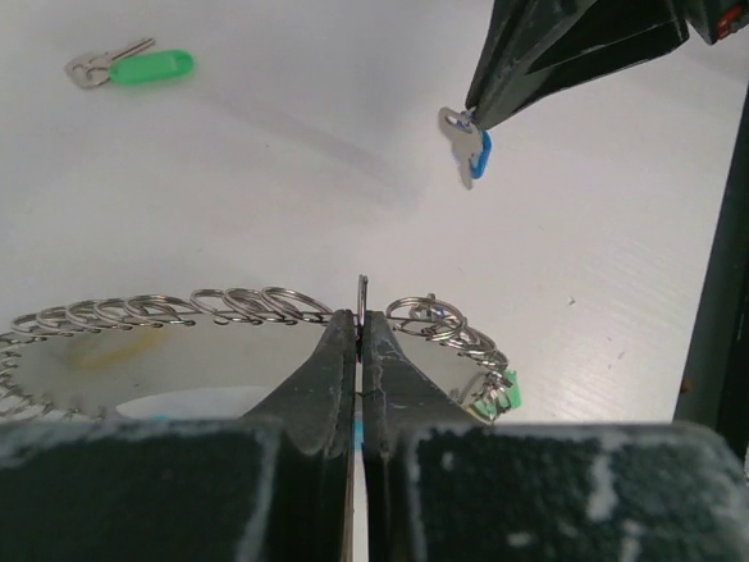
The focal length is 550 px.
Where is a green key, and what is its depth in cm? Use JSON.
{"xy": [158, 65], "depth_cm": 32.2}
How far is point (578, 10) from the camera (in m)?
0.159
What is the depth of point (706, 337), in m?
0.323
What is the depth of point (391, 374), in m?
0.097
